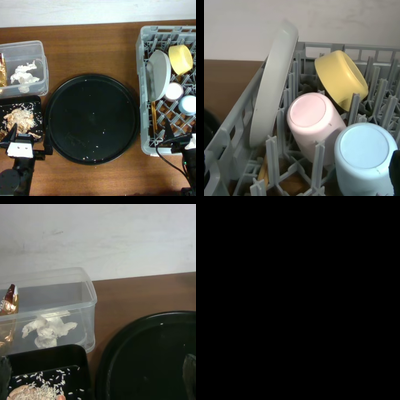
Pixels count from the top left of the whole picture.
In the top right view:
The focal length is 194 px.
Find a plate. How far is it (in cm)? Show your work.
Pixel: (274, 82)
Opposite edges: (255, 146), (289, 22)
Size in the image = sqrt((289 - 255)^2 + (146 - 22)^2) = 129 px
Real size ≈ 15.2 cm
Depth = focal length * real size / size in the image = 194 * 15.2 / 129 = 22.9 cm
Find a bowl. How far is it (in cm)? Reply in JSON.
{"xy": [342, 76], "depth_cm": 32.8}
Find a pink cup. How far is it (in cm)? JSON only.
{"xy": [312, 119], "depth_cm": 22.0}
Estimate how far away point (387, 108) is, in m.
0.302
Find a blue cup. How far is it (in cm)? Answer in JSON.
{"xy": [363, 151], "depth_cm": 18.3}
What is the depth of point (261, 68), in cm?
36.4
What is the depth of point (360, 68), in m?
0.458
